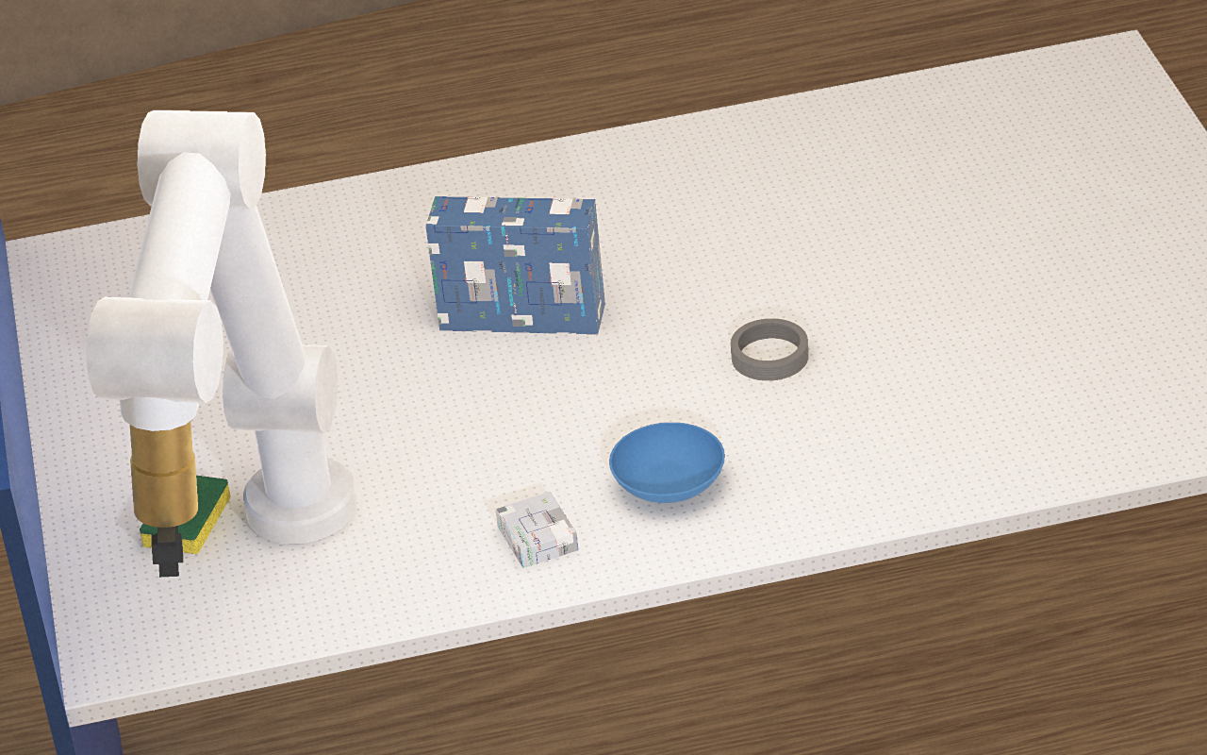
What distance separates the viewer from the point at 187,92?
6.281 metres

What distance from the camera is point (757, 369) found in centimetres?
393.8

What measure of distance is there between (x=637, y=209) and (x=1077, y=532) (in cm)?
115.6

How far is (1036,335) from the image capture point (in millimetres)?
3975

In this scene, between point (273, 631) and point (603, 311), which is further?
point (603, 311)

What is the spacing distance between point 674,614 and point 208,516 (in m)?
1.337

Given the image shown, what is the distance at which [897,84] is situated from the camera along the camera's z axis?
14.579 ft

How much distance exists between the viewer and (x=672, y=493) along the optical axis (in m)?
3.785

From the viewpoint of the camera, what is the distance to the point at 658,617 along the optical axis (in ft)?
16.330

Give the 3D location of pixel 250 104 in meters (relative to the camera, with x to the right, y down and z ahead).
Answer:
(-0.676, -0.523, 6.228)

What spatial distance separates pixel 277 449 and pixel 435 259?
0.406 metres

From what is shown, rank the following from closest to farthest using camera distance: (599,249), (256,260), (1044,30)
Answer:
(256,260), (599,249), (1044,30)

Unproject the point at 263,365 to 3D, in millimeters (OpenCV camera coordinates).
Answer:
(-377, -13, 3609)

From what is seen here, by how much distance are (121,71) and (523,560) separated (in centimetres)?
289.3

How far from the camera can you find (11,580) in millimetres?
5165

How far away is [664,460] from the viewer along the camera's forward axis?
383.3 centimetres

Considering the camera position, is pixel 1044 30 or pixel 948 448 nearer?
pixel 948 448
